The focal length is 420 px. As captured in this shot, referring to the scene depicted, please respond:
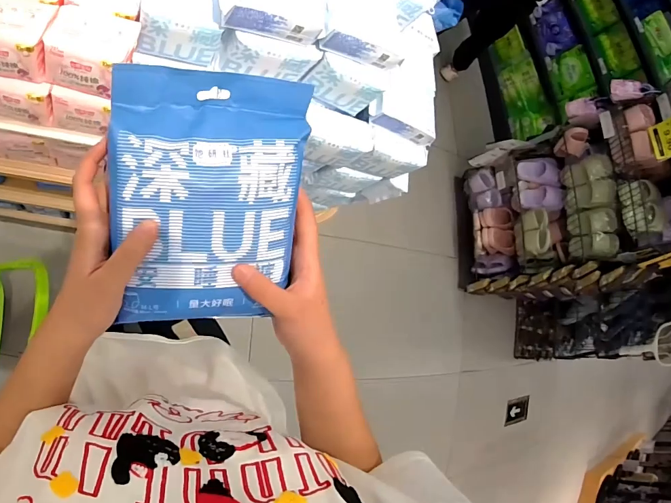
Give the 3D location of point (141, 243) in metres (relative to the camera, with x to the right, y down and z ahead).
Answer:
(-0.131, -0.004, 0.263)

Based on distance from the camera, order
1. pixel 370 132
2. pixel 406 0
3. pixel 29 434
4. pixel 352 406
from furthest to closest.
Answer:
pixel 370 132 → pixel 406 0 → pixel 352 406 → pixel 29 434

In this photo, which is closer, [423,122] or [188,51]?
[188,51]

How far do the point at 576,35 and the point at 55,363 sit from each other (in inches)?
106.40

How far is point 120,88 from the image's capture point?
24.2cm

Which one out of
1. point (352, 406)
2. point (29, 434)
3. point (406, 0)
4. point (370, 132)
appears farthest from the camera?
point (370, 132)

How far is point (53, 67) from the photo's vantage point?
36.1 centimetres

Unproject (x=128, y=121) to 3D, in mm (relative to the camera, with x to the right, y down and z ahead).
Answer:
(-137, -89, 248)

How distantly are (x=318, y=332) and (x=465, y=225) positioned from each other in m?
1.992

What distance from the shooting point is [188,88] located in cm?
26.6

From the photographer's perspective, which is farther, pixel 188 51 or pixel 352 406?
pixel 188 51

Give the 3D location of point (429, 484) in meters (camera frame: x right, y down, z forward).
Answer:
(0.098, 0.210, 0.333)

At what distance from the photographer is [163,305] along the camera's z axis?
0.295m

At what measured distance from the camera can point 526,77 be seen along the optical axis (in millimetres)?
2345

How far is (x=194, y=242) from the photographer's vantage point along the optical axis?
283 millimetres

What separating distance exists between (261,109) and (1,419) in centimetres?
35.4

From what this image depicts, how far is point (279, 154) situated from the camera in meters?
0.291

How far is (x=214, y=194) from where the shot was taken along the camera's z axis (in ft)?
0.907

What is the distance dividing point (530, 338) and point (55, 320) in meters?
2.405

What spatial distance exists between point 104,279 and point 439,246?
204.1cm

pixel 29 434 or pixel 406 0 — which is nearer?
pixel 29 434

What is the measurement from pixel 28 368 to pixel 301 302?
9.11 inches

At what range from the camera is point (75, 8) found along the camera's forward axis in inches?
13.91
